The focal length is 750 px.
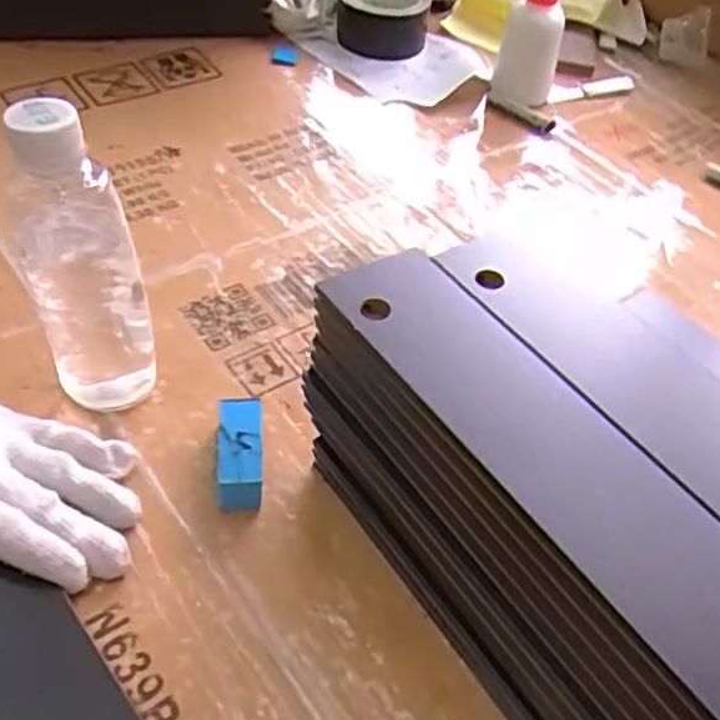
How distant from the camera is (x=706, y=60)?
2.527 feet

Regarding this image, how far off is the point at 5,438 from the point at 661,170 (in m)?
0.568

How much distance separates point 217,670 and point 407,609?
0.321 ft

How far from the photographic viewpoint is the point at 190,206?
57.3 cm

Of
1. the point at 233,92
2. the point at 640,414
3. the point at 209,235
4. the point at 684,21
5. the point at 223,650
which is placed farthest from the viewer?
the point at 684,21

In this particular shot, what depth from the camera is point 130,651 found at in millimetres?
364

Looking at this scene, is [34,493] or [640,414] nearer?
[34,493]

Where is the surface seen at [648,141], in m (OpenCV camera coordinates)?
(0.269, -0.204, 0.686)

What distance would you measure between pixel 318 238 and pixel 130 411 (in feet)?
0.652

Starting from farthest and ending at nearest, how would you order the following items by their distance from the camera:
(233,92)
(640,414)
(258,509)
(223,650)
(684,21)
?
(684,21) > (233,92) > (640,414) > (258,509) > (223,650)

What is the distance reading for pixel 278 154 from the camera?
0.615m

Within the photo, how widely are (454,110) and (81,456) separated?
1.594ft

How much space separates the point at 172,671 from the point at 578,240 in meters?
0.434

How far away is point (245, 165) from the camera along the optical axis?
0.605 metres

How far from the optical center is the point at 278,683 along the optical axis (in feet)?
1.188

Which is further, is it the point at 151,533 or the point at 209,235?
the point at 209,235

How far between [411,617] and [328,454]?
3.91 inches

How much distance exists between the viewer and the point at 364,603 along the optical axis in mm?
392

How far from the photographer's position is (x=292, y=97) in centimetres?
69.4

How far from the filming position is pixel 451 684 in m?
0.366

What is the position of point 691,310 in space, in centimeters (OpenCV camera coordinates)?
(24.7, -3.7, 54.8)

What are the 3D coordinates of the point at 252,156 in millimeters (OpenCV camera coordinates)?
(-87, -165, 612)
